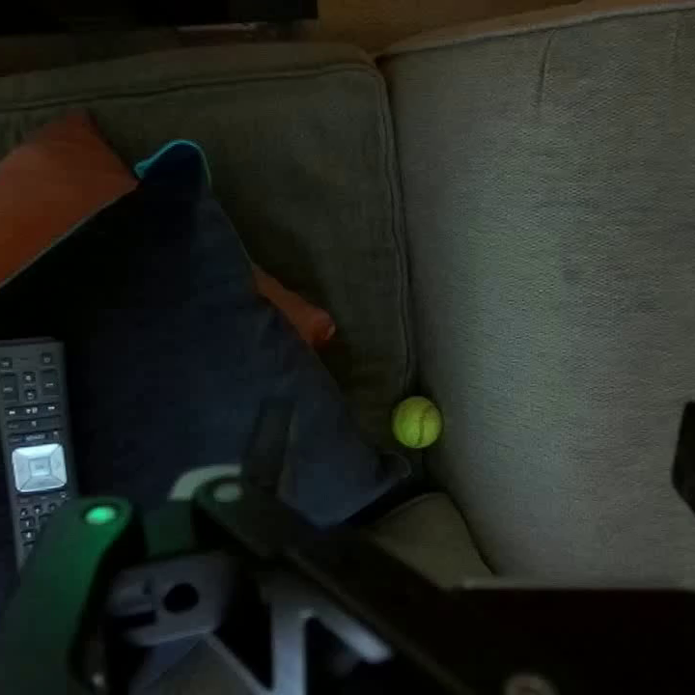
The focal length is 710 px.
> Do you think the tennis ball is too wide for the gripper fingers if they open to 11 cm?
Nope
> Looking at the picture, would you say the tennis ball is left or right of the remote?
Right
> The tennis ball is fixed in place. Closer to the camera or farther from it: which way does the remote have to go to reach it?
Farther
